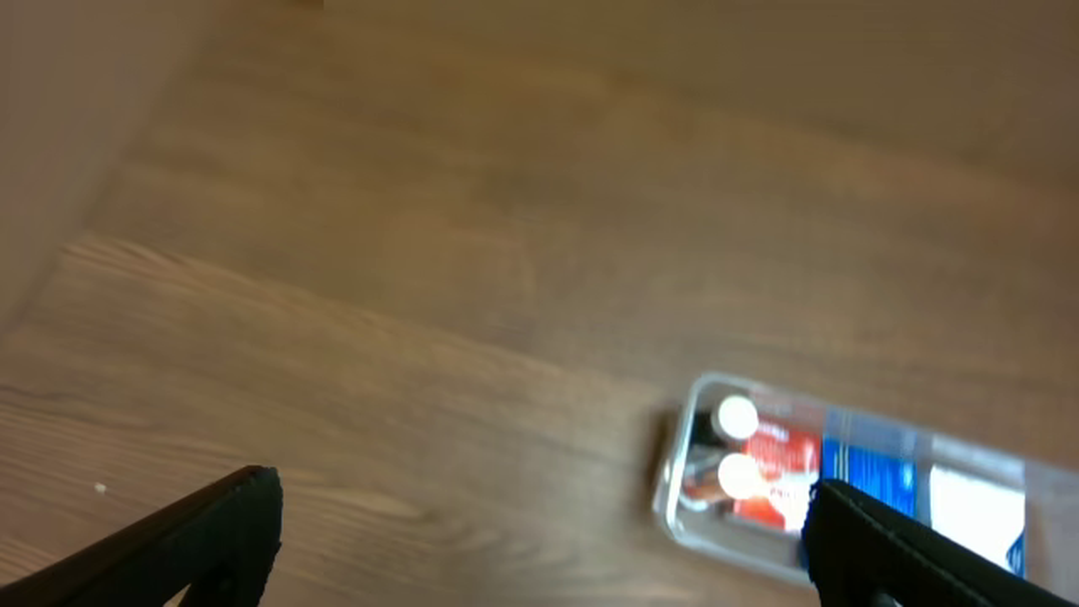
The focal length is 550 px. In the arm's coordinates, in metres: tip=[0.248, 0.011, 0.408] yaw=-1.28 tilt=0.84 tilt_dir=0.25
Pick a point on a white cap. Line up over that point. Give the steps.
White cap: at (735, 420)
Going straight down, the gripper lands at: (516, 522)
Offset right in the image ≈ 0.160 m
Offset up in the image ≈ 0.070 m
Image right, in the arm's axes = (cos(yaw), sin(yaw)) = (cos(-1.28), sin(-1.28)) = (0.287, -0.958)
Image up, in the arm's axes = (-sin(yaw), cos(yaw)) = (0.958, 0.287)
Move = offset right × image right + offset up × image up = 0.160 × (0.287, -0.958) + 0.070 × (0.958, 0.287) = (0.113, -0.133) m
New position = tip + move = (0.248, 0.011) + (0.113, -0.133) = (0.361, -0.122) m
Distance to move = √(0.113² + (-0.133)²) = 0.175 m
Lined up before moving (within 0.02 m)? 0.175 ≥ 0.02, so no
